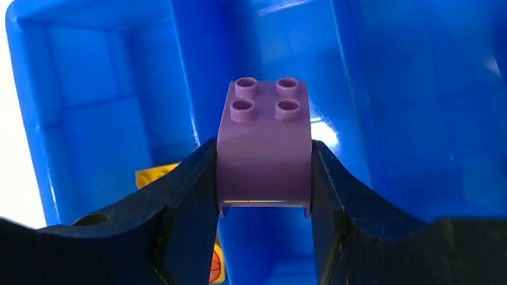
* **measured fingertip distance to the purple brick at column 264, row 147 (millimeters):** 21
